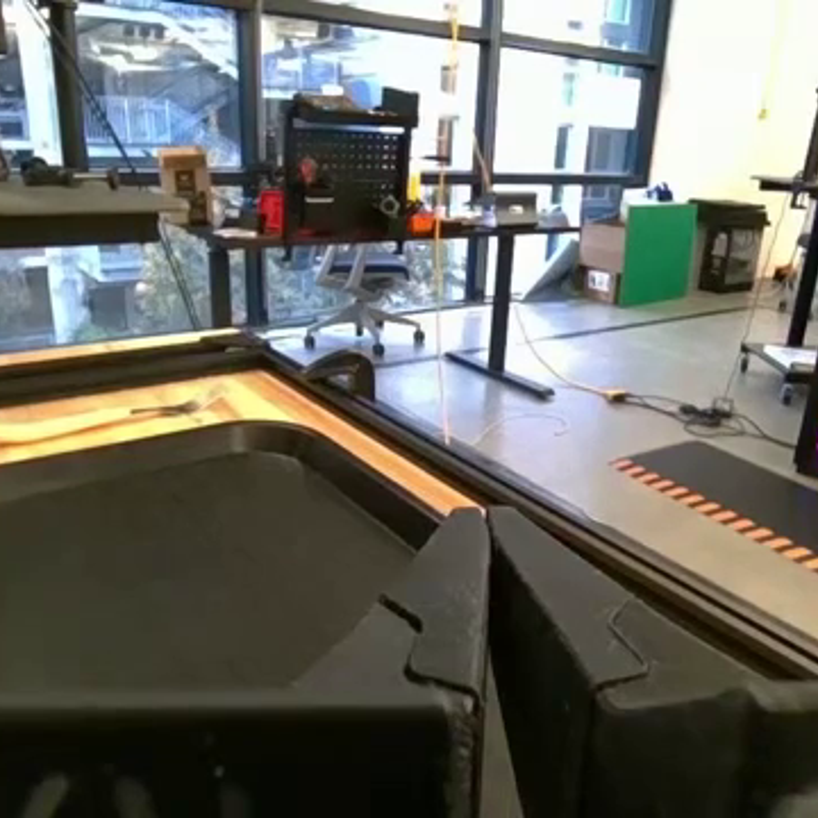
* **claw alignment to the tray @ (146, 578):** 6.7in to the left; 7.2in down
* **the tray @ (146, 578) along-axis offset from the gripper tips:** 10.5in
